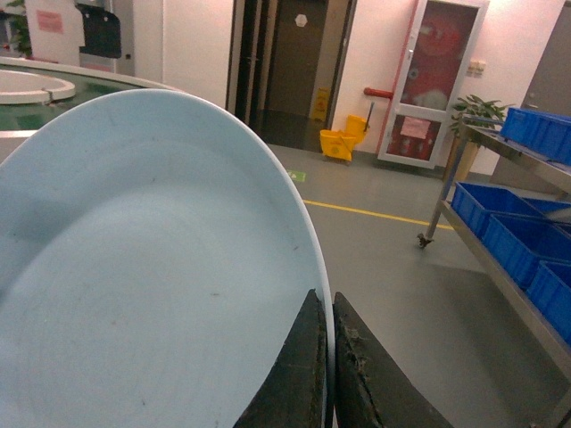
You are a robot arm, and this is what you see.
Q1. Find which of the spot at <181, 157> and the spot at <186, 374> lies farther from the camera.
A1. spot at <181, 157>

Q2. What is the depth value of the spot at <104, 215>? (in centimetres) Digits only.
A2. 15.2

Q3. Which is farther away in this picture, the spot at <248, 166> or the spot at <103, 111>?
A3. spot at <103, 111>

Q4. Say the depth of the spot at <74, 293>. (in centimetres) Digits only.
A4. 14.3

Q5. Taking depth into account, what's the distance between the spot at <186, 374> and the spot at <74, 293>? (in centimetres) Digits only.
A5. 6.4

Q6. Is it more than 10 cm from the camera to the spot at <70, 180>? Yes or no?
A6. Yes

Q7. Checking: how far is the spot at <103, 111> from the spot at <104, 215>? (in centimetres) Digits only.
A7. 4.3

